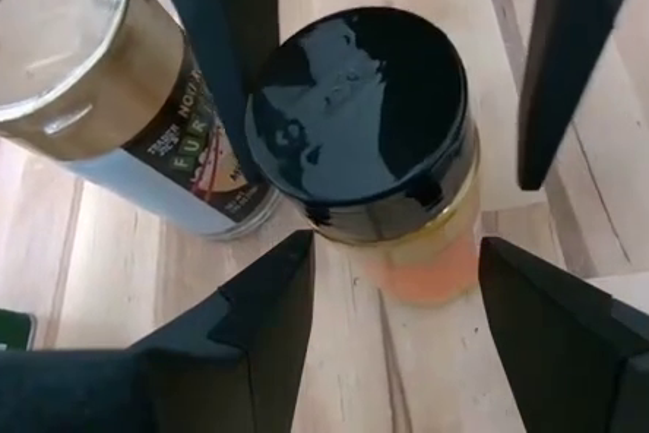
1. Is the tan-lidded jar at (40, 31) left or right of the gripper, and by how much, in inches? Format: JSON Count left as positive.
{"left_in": 3.9}
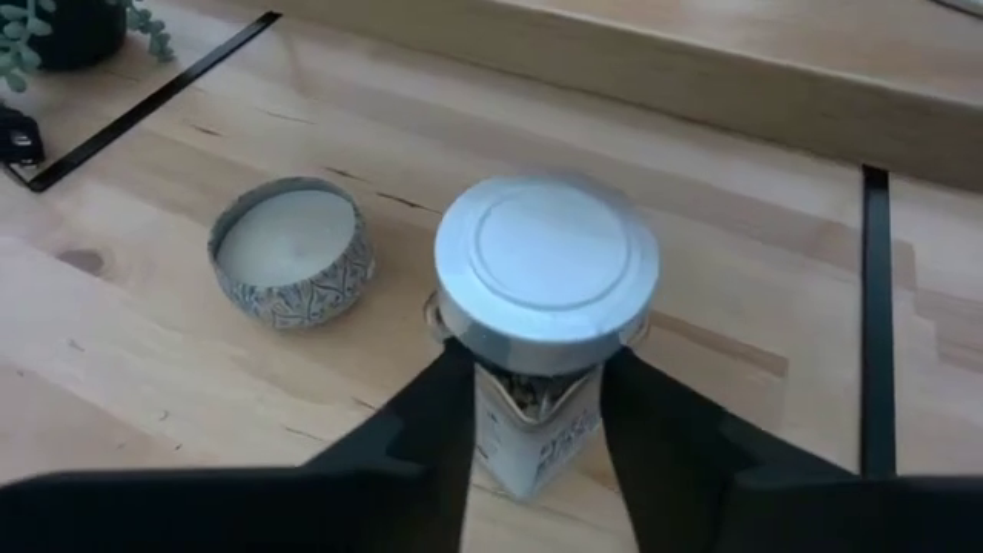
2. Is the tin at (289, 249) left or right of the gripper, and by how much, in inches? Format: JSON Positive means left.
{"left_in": 3.6}
